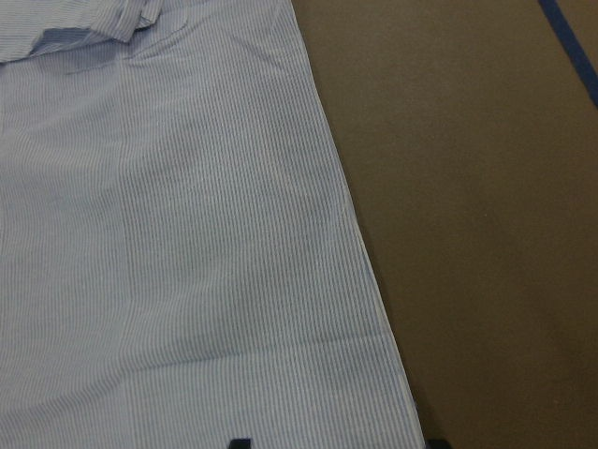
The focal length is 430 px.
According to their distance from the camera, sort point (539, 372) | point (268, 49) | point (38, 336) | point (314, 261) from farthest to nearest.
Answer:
point (268, 49), point (38, 336), point (314, 261), point (539, 372)

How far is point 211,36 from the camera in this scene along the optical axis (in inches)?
12.95

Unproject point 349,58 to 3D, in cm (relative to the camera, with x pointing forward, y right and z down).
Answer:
(29.8, 3.5, -11.4)

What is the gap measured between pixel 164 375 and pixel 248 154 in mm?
147

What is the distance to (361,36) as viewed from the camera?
0.990 feet

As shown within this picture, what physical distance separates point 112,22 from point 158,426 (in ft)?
0.96

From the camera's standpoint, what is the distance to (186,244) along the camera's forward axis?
28.1 centimetres

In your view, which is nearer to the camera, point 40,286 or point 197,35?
point 40,286

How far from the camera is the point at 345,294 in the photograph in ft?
0.81

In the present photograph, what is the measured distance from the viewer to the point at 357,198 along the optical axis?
0.27 m

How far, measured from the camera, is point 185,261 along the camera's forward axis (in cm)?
27.8

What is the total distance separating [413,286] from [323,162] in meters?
0.10

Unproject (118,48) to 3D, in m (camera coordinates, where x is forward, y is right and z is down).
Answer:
(0.343, -0.143, -0.140)

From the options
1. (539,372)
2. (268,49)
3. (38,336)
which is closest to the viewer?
(539,372)

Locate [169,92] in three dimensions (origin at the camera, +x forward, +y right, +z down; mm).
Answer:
(322, -96, -98)

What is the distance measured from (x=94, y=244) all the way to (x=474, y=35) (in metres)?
0.29

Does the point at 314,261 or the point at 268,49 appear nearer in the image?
the point at 314,261

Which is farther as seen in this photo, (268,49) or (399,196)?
(268,49)

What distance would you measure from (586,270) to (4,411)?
0.35 metres

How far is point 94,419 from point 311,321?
0.14 meters

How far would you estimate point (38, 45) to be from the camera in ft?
1.16

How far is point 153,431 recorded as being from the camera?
24.8cm

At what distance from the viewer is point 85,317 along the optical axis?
279mm
